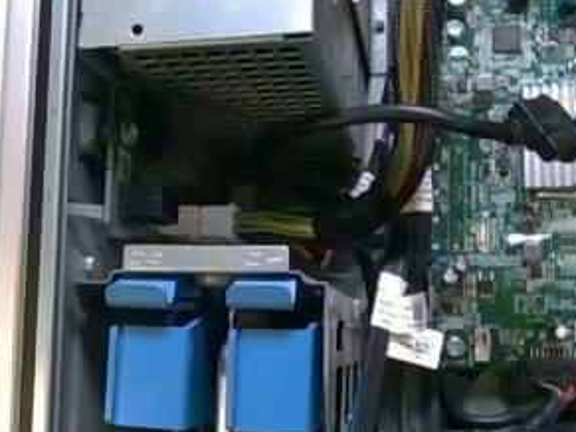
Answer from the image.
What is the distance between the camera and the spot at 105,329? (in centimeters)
The camera is 22 cm from the spot at 105,329.
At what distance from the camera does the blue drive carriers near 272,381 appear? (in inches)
Looks like 8 in.
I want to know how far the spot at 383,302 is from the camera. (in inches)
About 10 in from the camera.
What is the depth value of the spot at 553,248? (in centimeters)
32 cm, roughly.
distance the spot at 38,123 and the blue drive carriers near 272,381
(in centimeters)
Looks like 9 cm.
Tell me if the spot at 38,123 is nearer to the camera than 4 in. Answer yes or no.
no
